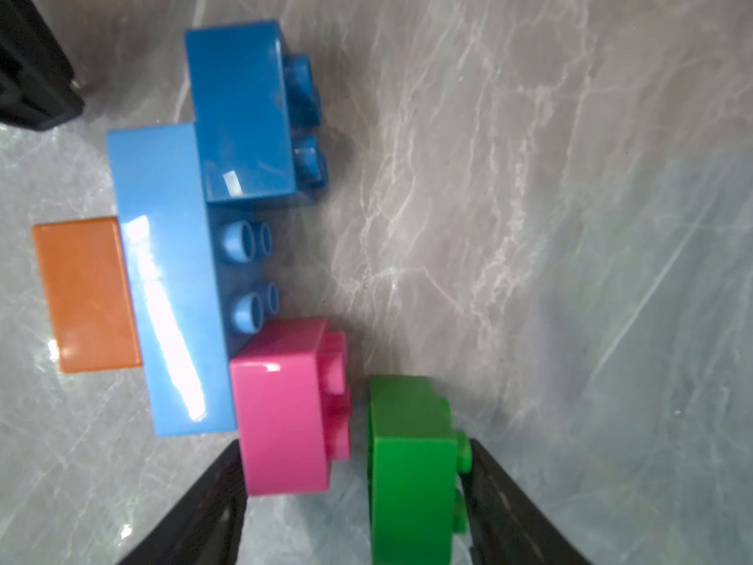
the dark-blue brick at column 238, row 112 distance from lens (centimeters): 6.5
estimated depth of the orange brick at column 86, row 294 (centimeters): 7.1
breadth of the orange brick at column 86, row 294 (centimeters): 1.9
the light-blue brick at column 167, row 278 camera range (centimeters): 6.9
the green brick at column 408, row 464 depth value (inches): 2.9
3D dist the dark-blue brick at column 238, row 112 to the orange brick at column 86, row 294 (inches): 2.0
